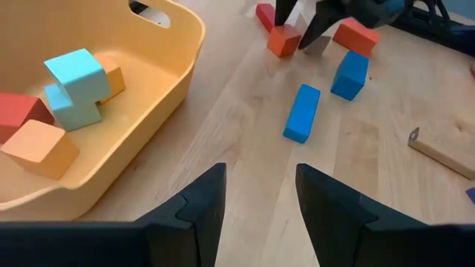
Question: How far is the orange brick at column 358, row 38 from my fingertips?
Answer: Something like 34.5 centimetres.

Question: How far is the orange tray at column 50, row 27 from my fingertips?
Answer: Something like 24.0 centimetres.

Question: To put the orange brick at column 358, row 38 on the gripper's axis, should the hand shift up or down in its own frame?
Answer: You'd move up.

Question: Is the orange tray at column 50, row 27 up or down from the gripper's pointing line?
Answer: It's up in the gripper's frame.

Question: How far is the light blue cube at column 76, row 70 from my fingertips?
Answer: Something like 16.0 centimetres.

